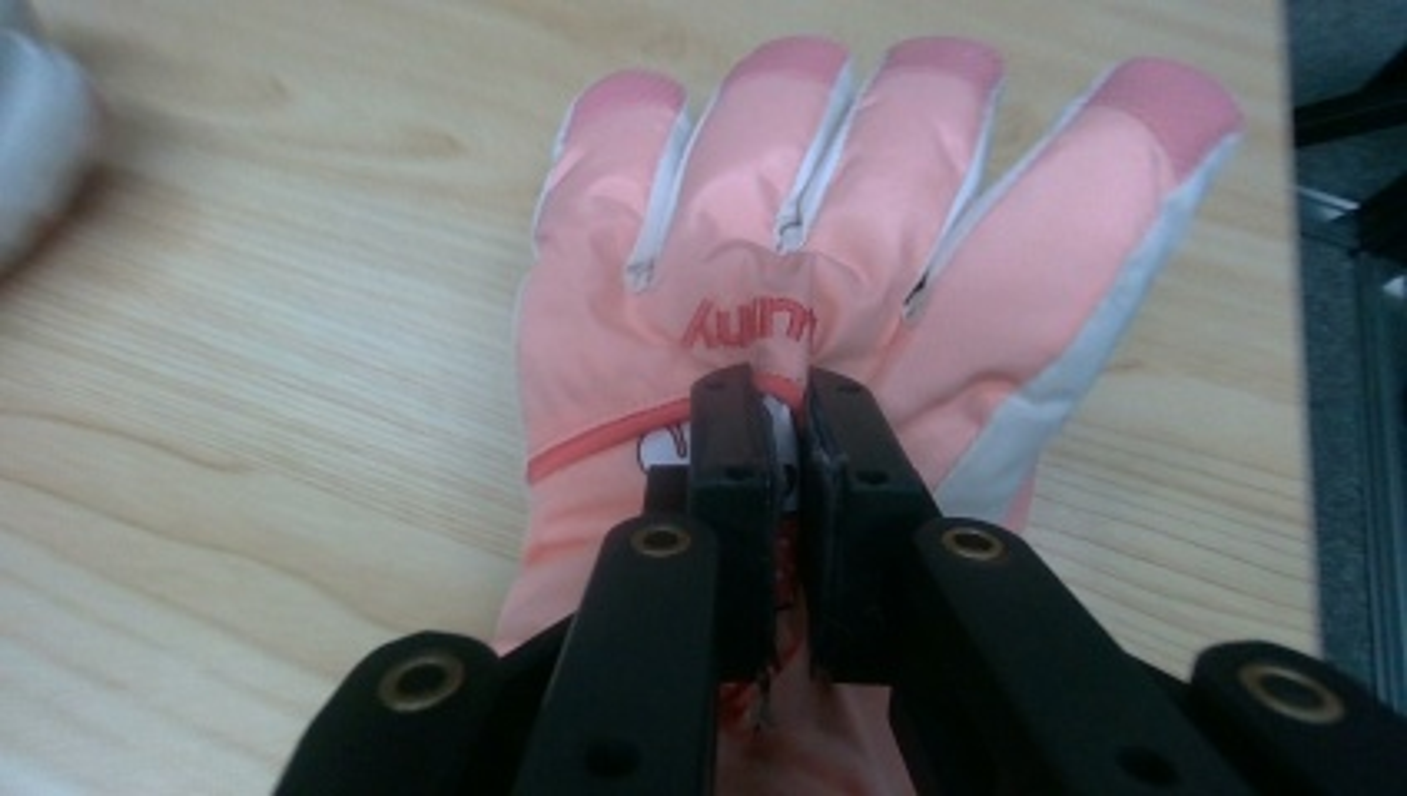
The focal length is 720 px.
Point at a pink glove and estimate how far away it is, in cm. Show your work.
Pixel: (851, 233)
Endpoints: (519, 329), (1098, 366)
Span in the image = √((1098 − 519)² + (366 − 329)²) = 580 px
Physical span ≈ 10.6 cm
Distance = focal length × physical span ÷ span in the image = 720 × 10.6 ÷ 580 = 13.2 cm
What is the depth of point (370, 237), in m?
0.17
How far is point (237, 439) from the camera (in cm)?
15.0
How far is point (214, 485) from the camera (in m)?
0.15
